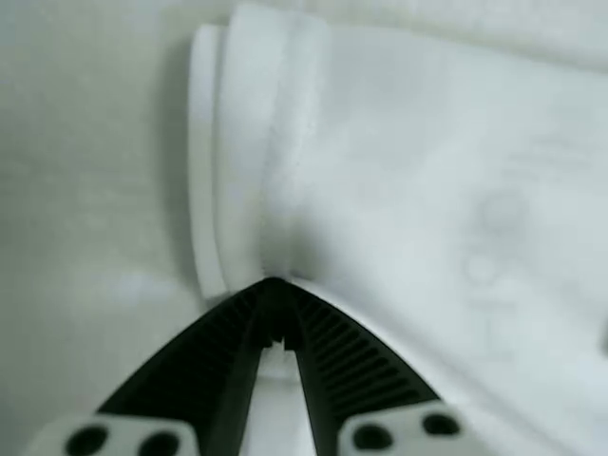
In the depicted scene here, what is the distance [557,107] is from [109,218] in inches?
6.05

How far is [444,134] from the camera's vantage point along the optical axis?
148 mm

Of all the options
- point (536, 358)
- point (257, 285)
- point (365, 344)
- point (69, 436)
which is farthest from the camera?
point (536, 358)

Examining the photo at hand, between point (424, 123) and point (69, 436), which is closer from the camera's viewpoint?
point (69, 436)

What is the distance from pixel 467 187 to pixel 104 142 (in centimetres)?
12.1

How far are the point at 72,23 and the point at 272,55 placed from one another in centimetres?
5.6

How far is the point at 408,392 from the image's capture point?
0.311 ft

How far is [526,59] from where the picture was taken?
13.9 cm

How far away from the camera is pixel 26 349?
143 millimetres

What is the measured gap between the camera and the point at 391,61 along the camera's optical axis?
0.14 m

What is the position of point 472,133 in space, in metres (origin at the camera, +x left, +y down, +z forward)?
(-0.058, -0.033, 0.149)

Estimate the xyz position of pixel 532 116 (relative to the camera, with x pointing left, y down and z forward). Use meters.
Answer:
(-0.079, -0.038, 0.149)

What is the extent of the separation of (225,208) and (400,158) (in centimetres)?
6.2

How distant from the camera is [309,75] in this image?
0.446 ft

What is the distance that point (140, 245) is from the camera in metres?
0.14

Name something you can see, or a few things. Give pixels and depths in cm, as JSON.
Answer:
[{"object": "white shirt", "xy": [409, 190], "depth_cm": 15.0}]

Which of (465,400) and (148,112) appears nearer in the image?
(148,112)

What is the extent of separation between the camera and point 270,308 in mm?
126
